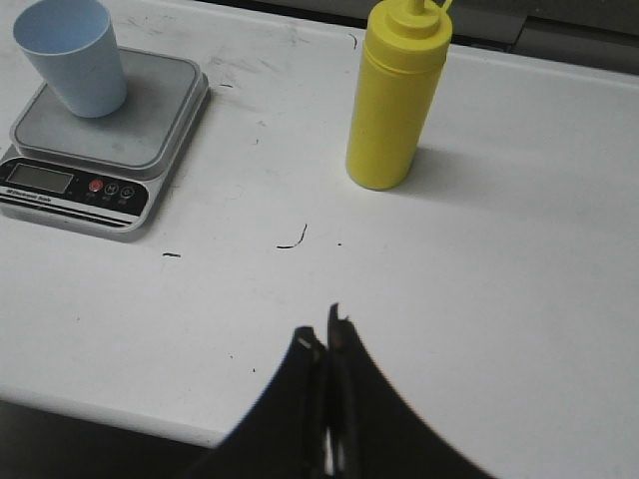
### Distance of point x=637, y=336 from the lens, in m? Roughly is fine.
0.41 metres

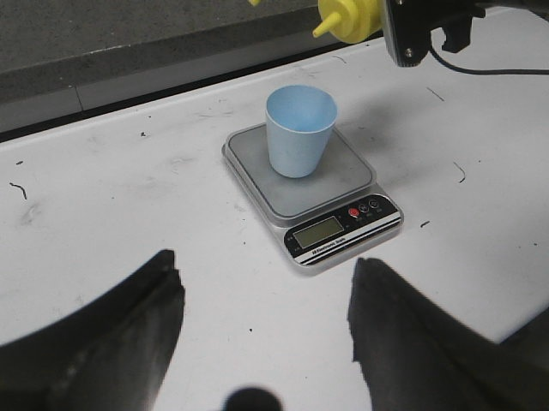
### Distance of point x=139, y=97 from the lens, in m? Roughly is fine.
0.60 metres

